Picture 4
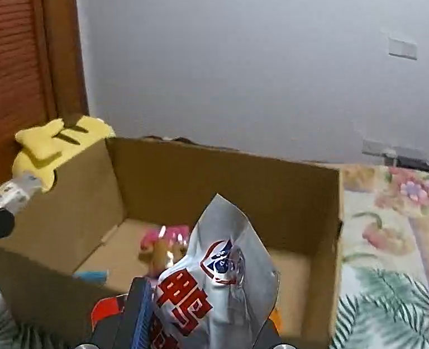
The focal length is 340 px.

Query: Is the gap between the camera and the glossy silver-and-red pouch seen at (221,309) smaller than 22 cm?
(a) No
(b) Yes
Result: (b) Yes
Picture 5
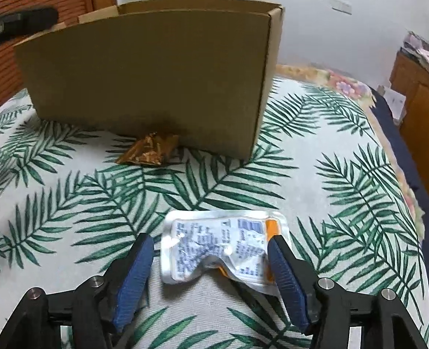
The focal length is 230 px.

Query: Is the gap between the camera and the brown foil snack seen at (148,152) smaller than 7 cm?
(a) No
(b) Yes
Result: (a) No
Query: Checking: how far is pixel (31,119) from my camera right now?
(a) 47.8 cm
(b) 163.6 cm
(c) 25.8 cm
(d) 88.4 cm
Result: (c) 25.8 cm
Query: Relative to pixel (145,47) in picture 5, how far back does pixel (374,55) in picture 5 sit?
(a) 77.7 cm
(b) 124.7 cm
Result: (b) 124.7 cm
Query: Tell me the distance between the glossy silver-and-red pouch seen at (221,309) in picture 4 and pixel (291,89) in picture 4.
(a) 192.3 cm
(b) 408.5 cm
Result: (a) 192.3 cm
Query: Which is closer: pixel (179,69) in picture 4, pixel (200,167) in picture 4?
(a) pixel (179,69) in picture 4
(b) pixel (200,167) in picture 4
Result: (b) pixel (200,167) in picture 4
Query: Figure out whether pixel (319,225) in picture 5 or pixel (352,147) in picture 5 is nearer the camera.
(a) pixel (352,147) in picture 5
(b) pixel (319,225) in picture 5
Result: (b) pixel (319,225) in picture 5
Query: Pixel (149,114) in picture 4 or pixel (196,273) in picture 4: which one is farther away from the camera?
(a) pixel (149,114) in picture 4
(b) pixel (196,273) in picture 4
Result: (a) pixel (149,114) in picture 4
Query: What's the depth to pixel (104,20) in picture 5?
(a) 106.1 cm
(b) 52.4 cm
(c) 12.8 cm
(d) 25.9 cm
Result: (c) 12.8 cm
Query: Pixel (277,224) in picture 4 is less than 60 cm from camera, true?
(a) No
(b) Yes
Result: (b) Yes
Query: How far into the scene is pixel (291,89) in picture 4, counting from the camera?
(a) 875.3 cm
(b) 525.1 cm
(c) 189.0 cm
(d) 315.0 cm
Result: (c) 189.0 cm
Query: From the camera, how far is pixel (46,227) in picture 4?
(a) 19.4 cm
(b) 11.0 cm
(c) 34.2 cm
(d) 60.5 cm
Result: (c) 34.2 cm
